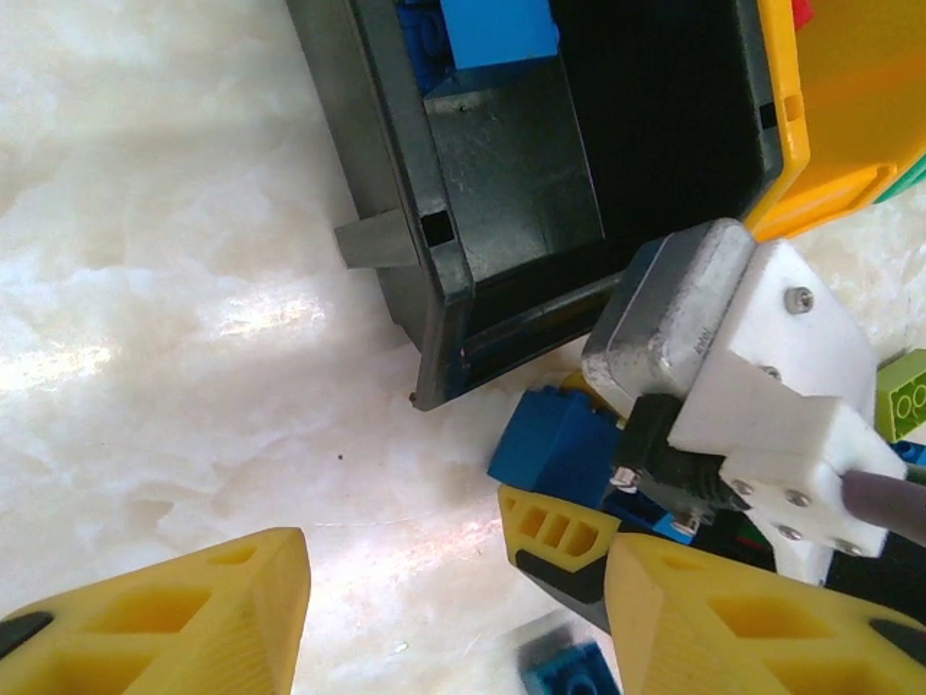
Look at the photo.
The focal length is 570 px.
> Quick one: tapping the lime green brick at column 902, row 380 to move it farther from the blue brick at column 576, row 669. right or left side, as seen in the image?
Left.
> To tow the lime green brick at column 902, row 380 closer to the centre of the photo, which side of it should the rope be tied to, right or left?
Left.
